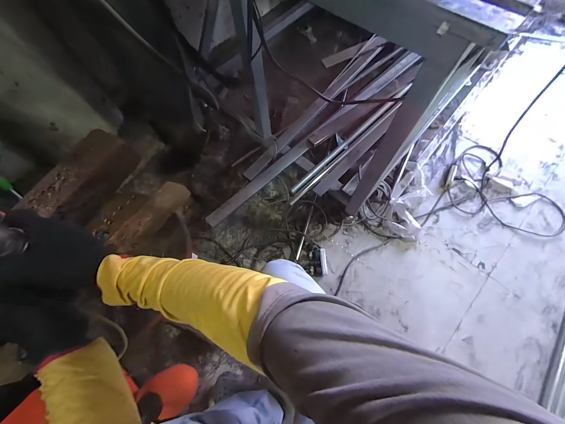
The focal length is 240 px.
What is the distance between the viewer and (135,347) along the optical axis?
0.970 metres

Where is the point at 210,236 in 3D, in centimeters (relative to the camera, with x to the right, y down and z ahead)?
(-34.6, 11.8, 115.2)

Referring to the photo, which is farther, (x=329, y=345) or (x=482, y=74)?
(x=482, y=74)

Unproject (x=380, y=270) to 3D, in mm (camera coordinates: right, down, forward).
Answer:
(437, 260, 1065)

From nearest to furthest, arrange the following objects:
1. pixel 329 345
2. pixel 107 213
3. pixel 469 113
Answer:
pixel 329 345
pixel 107 213
pixel 469 113

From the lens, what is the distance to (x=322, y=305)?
0.243 m

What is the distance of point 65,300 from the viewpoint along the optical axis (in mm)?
427

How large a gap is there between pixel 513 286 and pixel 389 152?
962 mm

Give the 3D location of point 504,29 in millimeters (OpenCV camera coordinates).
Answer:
(308, -253, 333)

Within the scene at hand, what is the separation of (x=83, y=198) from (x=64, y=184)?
44 millimetres

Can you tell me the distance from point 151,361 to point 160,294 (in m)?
0.937

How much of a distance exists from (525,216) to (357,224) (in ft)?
2.681

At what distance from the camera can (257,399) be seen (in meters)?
0.785

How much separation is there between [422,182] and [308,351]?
1.230 metres

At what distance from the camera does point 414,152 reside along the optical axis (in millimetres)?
1290

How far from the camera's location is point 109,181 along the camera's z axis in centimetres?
53.8

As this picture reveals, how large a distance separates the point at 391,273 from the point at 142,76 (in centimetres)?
128.2

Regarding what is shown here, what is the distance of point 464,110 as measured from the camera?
1.415 metres

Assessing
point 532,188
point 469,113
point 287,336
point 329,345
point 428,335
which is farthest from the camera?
point 469,113

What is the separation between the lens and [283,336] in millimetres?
223

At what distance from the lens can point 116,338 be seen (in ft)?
1.454

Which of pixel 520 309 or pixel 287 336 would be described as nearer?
pixel 287 336

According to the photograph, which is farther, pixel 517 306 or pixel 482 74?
pixel 482 74
